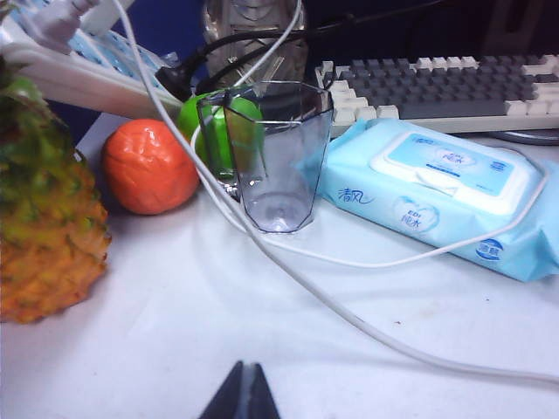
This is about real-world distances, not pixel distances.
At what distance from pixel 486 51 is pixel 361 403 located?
1.709 feet

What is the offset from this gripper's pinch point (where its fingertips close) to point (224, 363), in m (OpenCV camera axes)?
(-0.027, 0.051, 0.137)

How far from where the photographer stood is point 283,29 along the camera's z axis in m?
0.440

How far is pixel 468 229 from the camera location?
0.934 ft

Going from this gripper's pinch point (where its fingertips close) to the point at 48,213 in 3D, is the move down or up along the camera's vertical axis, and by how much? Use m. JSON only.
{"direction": "up", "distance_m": 0.036}

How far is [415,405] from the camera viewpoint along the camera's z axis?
213mm

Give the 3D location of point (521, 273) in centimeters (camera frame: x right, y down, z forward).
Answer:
(16.2, 4.4, 27.6)

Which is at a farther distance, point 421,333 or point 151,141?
point 151,141

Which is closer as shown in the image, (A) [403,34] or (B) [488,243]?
(B) [488,243]

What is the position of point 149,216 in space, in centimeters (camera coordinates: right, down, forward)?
(-11.6, 0.5, 33.6)

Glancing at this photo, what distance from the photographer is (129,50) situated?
0.380 m

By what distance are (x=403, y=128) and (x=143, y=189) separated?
0.241m

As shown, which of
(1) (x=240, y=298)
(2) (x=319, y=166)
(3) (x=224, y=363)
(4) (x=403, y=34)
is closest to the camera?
(3) (x=224, y=363)

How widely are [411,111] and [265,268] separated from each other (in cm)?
25.4

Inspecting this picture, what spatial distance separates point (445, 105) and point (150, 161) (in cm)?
32.0

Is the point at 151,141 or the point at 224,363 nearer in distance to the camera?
the point at 224,363

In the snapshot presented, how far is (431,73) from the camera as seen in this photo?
19.22 inches

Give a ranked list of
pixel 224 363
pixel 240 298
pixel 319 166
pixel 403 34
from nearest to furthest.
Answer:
pixel 224 363 → pixel 240 298 → pixel 319 166 → pixel 403 34

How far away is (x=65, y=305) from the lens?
25.4 cm

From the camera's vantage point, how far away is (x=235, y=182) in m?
0.345

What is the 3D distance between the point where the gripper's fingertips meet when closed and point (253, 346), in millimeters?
153

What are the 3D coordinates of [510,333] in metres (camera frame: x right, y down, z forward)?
(0.140, 0.077, 0.249)

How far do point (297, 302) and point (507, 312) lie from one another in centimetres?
13.8

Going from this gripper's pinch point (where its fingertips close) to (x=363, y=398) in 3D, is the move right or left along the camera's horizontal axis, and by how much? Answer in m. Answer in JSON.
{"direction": "right", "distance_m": 0.051}

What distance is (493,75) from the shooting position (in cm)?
48.4

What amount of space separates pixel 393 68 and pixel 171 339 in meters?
0.411

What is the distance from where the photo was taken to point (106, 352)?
237 mm
